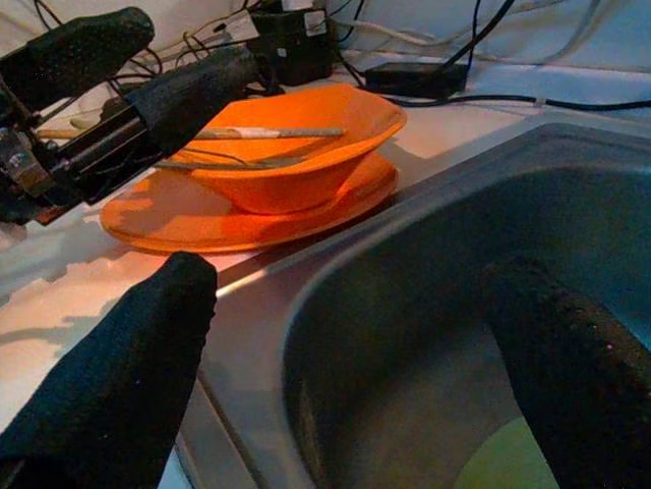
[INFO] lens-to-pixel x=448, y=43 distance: 20.4 in
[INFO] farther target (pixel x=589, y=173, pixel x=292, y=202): Pixel x=589, y=173
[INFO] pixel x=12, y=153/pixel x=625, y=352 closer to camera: Pixel x=625, y=352
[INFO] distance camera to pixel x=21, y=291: 11.0 in
